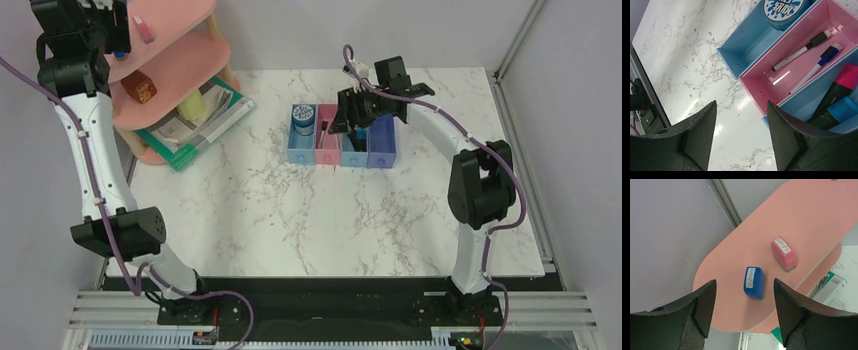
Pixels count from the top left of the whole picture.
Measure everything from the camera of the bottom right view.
(1) Do we move right or left to line up with the pink eraser at [784, 253]?
Solution: Right
(2) Is the blue eraser at [754, 282] or the metal frame post at [724, 200] nearer my end effector?
Solution: The blue eraser
